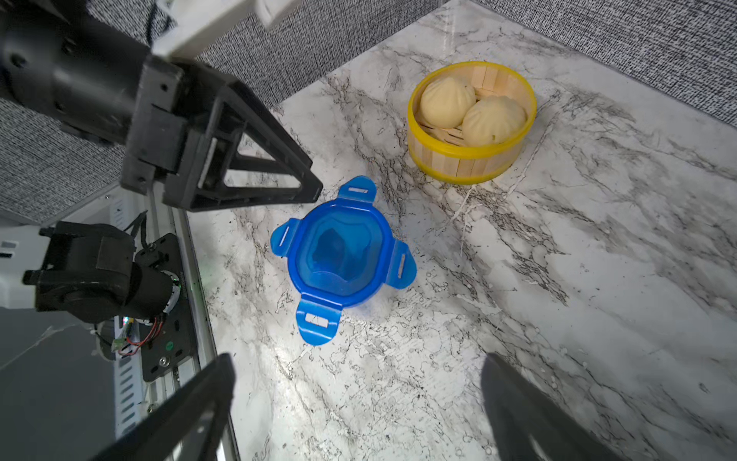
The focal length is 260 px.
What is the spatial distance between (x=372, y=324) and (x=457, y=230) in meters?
0.159

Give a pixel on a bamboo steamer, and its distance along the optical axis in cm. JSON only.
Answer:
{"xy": [466, 165], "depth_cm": 33.7}

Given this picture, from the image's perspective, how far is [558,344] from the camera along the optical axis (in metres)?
0.268

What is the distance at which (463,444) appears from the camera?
24.7 centimetres

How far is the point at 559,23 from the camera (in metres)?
0.472

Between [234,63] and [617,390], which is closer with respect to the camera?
[617,390]

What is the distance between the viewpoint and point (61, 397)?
35.0 centimetres

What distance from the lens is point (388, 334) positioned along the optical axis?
0.998ft

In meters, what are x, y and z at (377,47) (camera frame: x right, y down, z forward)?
(0.042, -0.362, 0.569)

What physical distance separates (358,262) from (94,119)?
0.554 feet

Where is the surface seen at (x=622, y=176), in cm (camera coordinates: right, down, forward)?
(34.0, -5.6, 33.1)

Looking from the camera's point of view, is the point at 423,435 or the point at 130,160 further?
the point at 423,435

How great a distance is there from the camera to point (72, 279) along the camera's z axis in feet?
0.849

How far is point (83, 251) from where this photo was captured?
0.901 ft

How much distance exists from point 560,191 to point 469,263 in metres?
0.155

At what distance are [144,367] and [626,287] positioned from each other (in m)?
0.583

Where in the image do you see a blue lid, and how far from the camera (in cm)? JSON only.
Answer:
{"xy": [339, 256], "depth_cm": 20.2}

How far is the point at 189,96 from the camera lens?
13.2cm

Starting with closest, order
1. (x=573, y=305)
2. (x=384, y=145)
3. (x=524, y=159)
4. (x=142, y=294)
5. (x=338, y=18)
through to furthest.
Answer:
1. (x=573, y=305)
2. (x=142, y=294)
3. (x=524, y=159)
4. (x=384, y=145)
5. (x=338, y=18)
